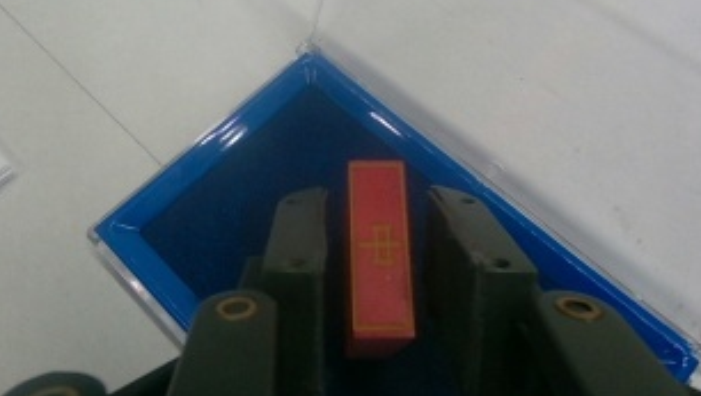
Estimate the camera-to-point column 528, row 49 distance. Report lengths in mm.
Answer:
178
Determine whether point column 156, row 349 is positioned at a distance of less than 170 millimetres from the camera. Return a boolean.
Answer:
True
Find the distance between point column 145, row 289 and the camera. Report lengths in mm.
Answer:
125
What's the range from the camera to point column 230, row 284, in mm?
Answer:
126
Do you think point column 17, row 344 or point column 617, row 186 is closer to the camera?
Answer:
point column 17, row 344
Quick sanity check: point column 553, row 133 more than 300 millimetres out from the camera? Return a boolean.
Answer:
False
